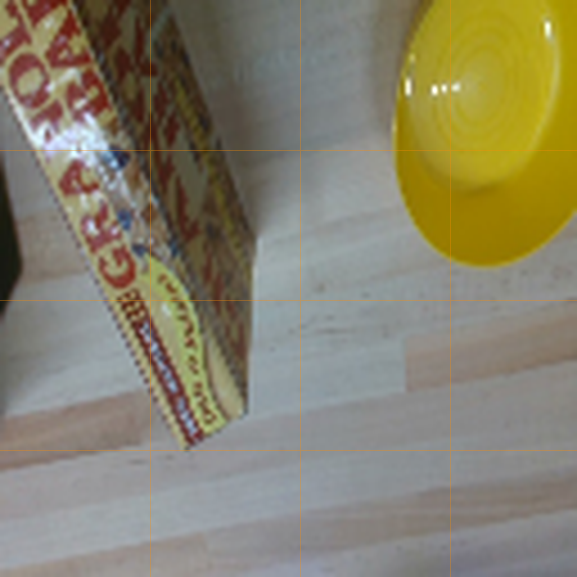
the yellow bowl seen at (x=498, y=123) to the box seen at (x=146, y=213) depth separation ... 4 in
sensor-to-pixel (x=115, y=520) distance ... 18 in
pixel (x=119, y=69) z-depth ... 9 in
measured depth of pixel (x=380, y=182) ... 14 in
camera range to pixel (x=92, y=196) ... 9 in
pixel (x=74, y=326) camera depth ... 15 in
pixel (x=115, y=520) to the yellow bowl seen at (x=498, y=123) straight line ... 14 in
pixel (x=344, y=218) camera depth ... 14 in
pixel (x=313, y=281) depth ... 15 in
